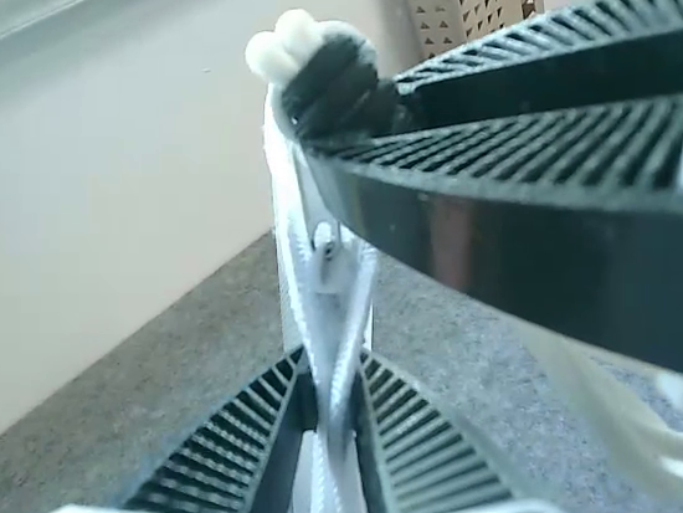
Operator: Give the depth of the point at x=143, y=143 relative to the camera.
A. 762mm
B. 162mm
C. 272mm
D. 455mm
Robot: D.
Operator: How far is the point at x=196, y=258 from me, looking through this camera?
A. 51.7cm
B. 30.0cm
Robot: A.
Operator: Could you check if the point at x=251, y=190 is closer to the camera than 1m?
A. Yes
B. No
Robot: A.
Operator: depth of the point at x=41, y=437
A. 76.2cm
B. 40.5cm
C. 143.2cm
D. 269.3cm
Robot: B.
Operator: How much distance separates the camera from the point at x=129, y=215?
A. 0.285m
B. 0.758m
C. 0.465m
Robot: C.
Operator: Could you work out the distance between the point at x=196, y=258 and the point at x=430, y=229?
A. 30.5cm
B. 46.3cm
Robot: B.
